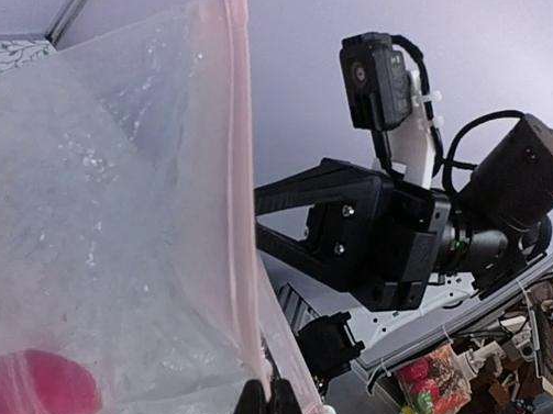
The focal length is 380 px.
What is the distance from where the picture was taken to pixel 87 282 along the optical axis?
350 millimetres

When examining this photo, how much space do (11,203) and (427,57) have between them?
0.628 m

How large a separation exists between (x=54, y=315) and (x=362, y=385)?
0.623 metres

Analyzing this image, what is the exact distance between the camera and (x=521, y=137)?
18.8cm

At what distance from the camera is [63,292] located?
0.341m

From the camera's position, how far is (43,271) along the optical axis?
1.129 feet

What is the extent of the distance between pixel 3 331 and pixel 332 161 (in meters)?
0.335

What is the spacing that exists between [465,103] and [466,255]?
42.9 centimetres

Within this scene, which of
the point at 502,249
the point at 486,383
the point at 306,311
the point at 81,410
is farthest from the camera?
the point at 486,383

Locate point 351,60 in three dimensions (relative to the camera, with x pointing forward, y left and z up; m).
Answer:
(0.194, -0.042, 0.081)

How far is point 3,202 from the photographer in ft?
1.174

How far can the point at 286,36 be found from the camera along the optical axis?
1.908ft

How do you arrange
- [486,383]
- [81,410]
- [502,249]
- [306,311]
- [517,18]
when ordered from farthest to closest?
[486,383] > [306,311] > [517,18] > [81,410] > [502,249]

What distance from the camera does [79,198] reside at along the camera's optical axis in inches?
15.22

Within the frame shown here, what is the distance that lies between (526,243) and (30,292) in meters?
0.458

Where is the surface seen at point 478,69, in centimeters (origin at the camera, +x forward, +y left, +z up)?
(52.5, -33.2, 22.3)

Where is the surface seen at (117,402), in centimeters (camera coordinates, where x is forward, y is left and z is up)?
(30.4, 15.2, -18.9)

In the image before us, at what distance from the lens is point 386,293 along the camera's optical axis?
0.180m

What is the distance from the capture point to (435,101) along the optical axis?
0.609 feet

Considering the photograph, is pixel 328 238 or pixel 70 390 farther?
pixel 70 390

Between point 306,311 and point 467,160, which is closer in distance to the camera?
point 467,160

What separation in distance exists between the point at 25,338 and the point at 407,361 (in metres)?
0.721

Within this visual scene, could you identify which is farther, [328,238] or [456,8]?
[456,8]
